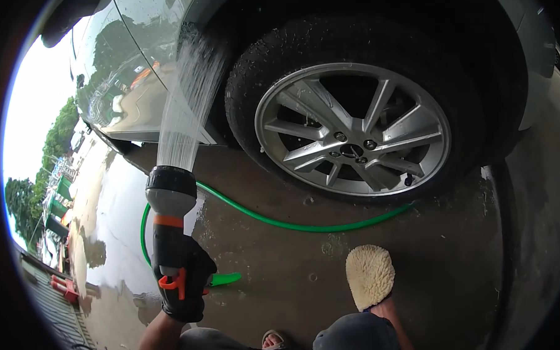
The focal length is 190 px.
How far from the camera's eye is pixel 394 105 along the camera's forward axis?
322 millimetres

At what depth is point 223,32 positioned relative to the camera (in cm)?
25.1

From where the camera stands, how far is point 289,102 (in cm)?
35.4

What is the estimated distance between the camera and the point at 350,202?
652mm

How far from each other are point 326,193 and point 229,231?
16.98 inches

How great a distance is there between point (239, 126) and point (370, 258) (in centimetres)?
51.0

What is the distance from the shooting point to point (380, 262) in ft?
1.413

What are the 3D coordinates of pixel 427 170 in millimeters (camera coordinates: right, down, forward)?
(369, -6, 374)

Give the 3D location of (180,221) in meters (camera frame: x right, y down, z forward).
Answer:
(-0.101, 0.047, 0.171)

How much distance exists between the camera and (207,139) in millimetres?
598

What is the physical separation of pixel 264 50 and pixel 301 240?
61.1 cm

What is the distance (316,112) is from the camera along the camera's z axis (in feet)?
1.178

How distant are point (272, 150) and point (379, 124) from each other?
28.8cm

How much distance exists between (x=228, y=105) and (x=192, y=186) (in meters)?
0.270

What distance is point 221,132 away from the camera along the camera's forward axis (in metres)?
0.521

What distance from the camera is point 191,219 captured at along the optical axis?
87.4 centimetres

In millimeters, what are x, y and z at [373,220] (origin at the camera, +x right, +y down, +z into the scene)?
(324, 162, 595)
